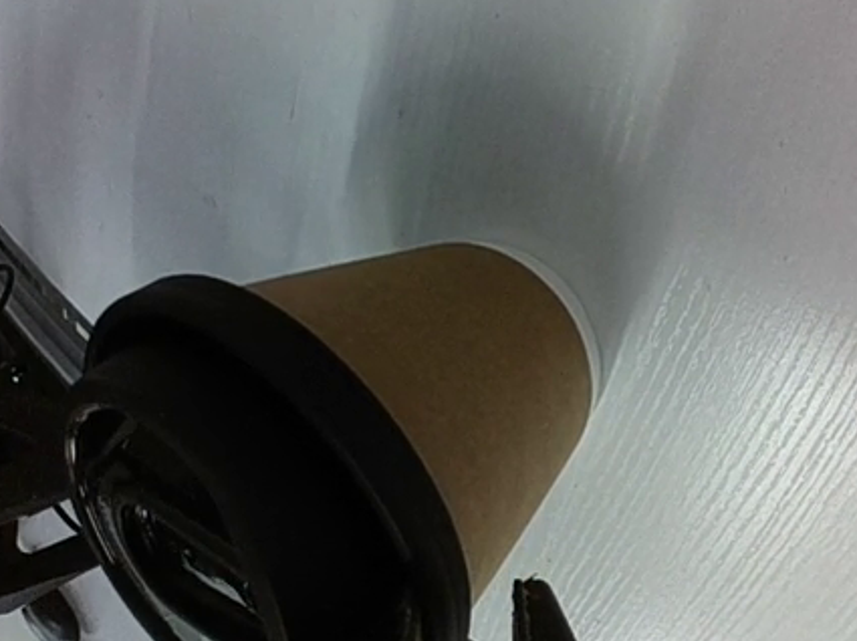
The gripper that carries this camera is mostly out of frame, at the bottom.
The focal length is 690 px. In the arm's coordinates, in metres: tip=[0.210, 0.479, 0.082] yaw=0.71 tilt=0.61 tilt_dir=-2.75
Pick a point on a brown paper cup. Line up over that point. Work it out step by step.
Brown paper cup: at (448, 361)
Going straight down, the gripper lands at: (469, 616)
Gap right in the picture ≈ -0.017 m
Gap up in the picture ≈ 0.029 m
Picture right, in the arm's axes = (cos(yaw), sin(yaw)) = (cos(0.71), sin(0.71)) = (0.758, 0.652)
Picture up, in the arm's axes = (-sin(yaw), cos(yaw)) = (-0.652, 0.758)
Move = gap right * picture right + gap up * picture up = -0.017 * (0.758, 0.652) + 0.029 * (-0.652, 0.758) = (-0.032, 0.011) m
Target = tip + move = (0.210, 0.479) + (-0.032, 0.011) = (0.178, 0.490) m
Distance to move = sqrt((-0.032)^2 + 0.011^2) = 0.034 m
Lined up before the move (within 0.02 m)? 0.034 >= 0.02, so no
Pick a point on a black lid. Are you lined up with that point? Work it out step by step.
Black lid: at (247, 486)
Going straight down, the gripper lands at: (469, 616)
Gap right in the picture ≈ -0.021 m
Gap up in the picture ≈ 0.026 m
Picture right, in the arm's axes = (cos(yaw), sin(yaw)) = (cos(0.71), sin(0.71)) = (0.758, 0.652)
Picture up, in the arm's axes = (-sin(yaw), cos(yaw)) = (-0.652, 0.758)
Move = gap right * picture right + gap up * picture up = -0.021 * (0.758, 0.652) + 0.026 * (-0.652, 0.758) = (-0.033, 0.006) m
Target = tip + move = (0.210, 0.479) + (-0.033, 0.006) = (0.177, 0.485) m
Distance to move = sqrt((-0.033)^2 + 0.006^2) = 0.034 m
Lined up (within 0.02 m)? 0.034 >= 0.02, so no
